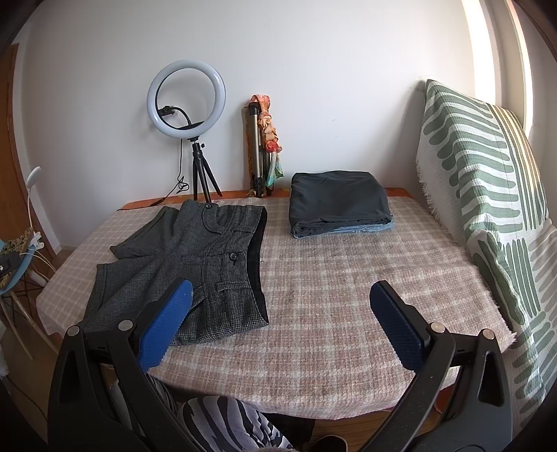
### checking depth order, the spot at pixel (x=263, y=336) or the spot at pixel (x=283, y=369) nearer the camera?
spot at pixel (x=283, y=369)

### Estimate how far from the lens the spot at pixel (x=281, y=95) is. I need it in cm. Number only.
53.8

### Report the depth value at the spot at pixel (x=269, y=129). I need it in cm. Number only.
54.4

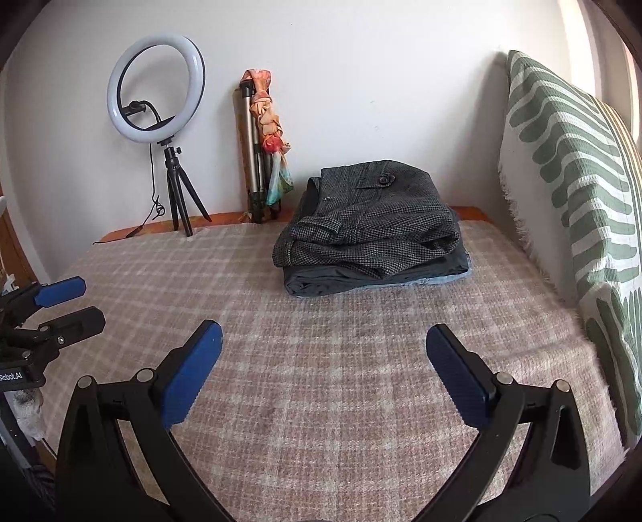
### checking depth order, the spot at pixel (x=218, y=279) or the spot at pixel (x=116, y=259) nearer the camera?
spot at pixel (x=218, y=279)

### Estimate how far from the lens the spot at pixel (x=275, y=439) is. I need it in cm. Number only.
16.1

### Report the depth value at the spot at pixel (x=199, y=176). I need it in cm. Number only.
52.5

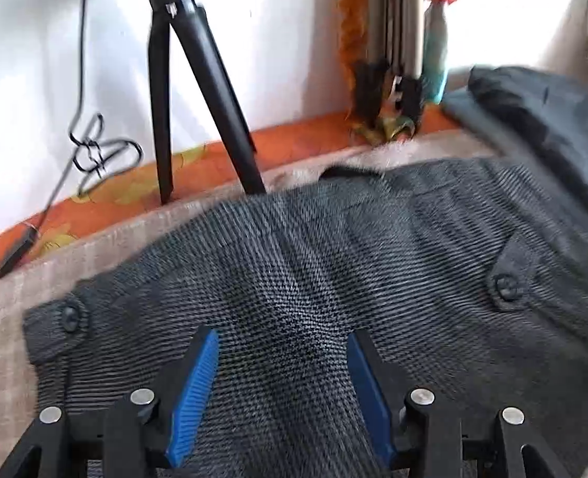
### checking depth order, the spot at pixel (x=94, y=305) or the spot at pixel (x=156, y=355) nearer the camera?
spot at pixel (x=156, y=355)

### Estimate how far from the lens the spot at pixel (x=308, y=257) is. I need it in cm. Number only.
14.6

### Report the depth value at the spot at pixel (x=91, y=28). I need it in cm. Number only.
17.8

